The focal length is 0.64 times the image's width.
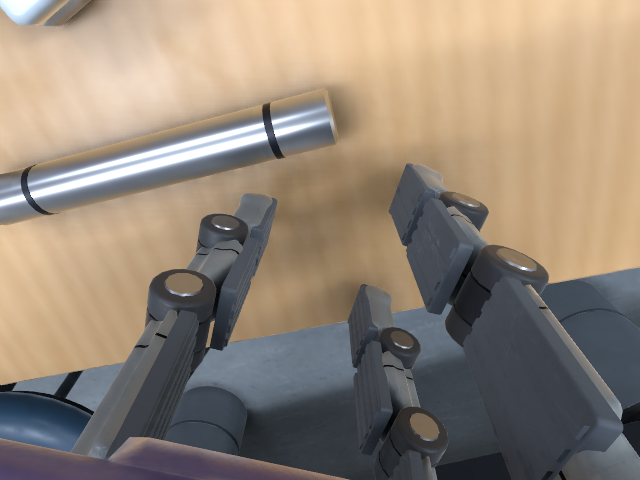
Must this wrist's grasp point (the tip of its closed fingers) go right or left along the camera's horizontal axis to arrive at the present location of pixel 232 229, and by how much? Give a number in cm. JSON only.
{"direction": "left", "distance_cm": 2.7}

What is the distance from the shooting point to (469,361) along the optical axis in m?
0.087

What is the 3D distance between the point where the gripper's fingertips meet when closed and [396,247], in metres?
0.049

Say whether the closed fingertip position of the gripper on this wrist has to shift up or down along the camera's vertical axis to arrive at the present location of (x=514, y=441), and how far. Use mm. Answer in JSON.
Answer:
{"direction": "down", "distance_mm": 25}

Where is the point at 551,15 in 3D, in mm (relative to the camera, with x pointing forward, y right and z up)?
(142, 79, 77)

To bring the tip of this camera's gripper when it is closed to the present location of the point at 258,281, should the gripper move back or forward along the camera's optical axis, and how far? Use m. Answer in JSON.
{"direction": "forward", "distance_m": 0.046}

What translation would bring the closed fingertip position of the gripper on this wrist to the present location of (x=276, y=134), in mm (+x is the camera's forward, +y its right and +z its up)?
(-4, -16, 43)

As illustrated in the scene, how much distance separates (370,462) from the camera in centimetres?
155.6

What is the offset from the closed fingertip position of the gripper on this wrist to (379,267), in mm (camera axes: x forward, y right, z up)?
(40, 26, -5)

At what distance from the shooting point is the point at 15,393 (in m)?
0.502

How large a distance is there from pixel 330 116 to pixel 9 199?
125 mm

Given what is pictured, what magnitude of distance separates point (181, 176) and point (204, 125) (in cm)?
2.1

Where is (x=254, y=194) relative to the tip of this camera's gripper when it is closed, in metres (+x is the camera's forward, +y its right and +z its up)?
(0.008, -0.025, 0.024)

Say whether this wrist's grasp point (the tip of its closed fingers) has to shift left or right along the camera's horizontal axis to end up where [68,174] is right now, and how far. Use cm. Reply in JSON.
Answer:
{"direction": "left", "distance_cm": 9.4}

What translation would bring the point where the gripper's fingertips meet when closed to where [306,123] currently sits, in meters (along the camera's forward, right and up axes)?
(-0.006, -0.005, 0.047)

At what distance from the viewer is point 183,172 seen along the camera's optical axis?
151 millimetres

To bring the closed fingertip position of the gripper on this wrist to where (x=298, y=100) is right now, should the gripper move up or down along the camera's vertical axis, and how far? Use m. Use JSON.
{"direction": "up", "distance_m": 0.055}

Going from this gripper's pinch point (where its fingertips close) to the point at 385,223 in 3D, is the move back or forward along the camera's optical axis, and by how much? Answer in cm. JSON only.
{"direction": "forward", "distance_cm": 3.1}

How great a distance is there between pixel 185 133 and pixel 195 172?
1.4 cm

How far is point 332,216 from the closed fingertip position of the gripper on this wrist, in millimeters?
35
